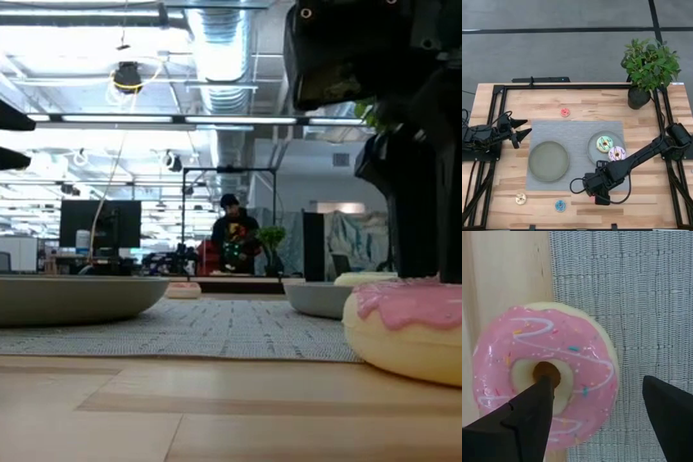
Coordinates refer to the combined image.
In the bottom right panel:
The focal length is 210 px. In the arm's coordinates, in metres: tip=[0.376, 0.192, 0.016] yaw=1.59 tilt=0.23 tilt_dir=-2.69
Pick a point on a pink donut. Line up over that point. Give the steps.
Pink donut: pixel (544, 372)
Going straight down, the gripper lands at: (599, 383)
Error right in the picture ≈ -0.030 m
Error up in the picture ≈ 0.005 m
Picture right, in the arm's axes = (cos(yaw), sin(yaw)) = (cos(1.59), sin(1.59)) = (-0.019, 1.000)
Picture up, in the arm's axes = (-sin(yaw), cos(yaw)) = (-1.000, -0.019)
Move = error right × picture right + error up × picture up = -0.030 × (-0.019, 1.000) + 0.005 × (-1.000, -0.019) = (-0.004, -0.030) m
Target = tip + move = (0.376, 0.192) + (-0.004, -0.030) = (0.372, 0.162) m
Length of the move = √((-0.004)² + (-0.030)²) = 0.030 m
Already lined up (within 0.02 m)? 0.030 ≥ 0.02, so no
